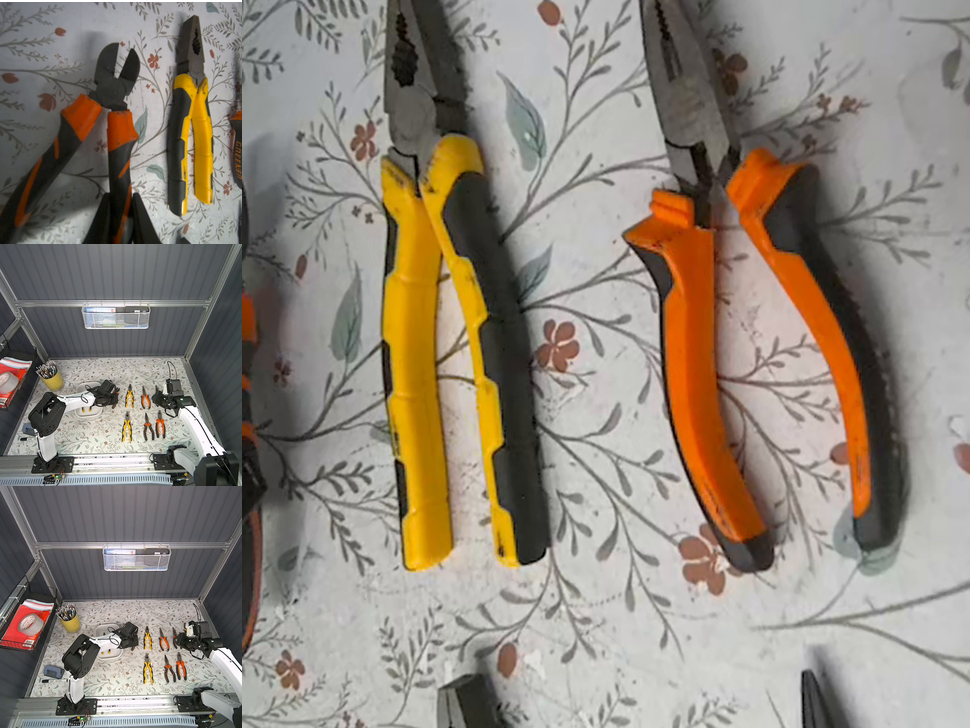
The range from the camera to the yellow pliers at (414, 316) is 29.3 cm.
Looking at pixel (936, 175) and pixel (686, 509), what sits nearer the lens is pixel (936, 175).
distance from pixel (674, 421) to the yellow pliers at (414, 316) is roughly 10.2 cm
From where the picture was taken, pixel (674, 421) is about 23.5 cm away.
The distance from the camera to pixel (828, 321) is 21.1 cm.
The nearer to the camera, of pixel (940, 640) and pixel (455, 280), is pixel (940, 640).
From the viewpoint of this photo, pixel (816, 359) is 23.1 cm away.
